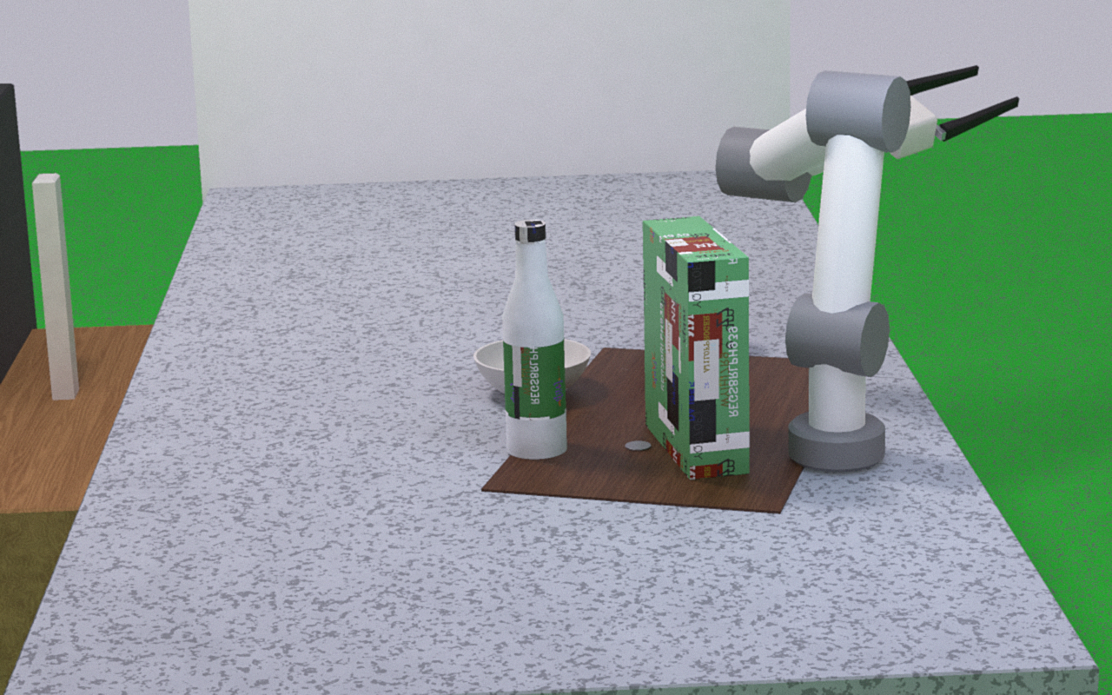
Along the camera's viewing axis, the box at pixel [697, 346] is 7.2 feet out.
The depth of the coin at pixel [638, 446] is 7.7 feet.
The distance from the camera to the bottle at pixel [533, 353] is 7.5 feet.
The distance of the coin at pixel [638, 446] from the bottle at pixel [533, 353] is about 0.5 feet.
